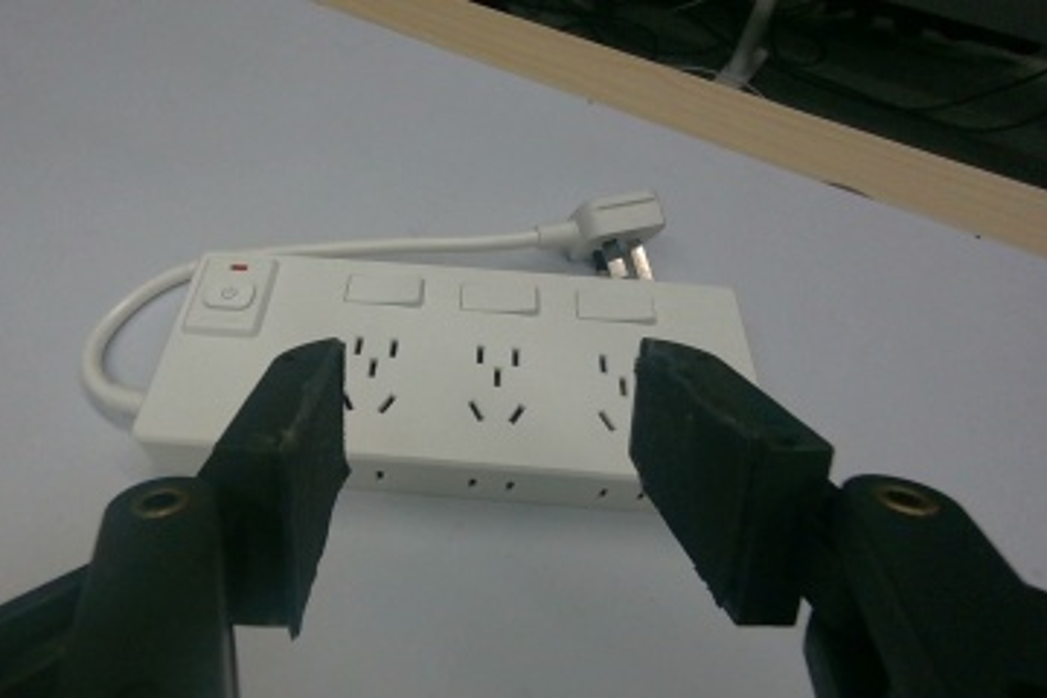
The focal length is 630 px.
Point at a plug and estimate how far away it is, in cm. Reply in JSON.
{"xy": [606, 231], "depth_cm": 25.7}
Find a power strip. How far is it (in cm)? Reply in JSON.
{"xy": [490, 353], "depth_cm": 22.8}
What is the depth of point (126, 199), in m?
0.310
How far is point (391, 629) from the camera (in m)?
0.197
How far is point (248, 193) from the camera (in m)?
0.313
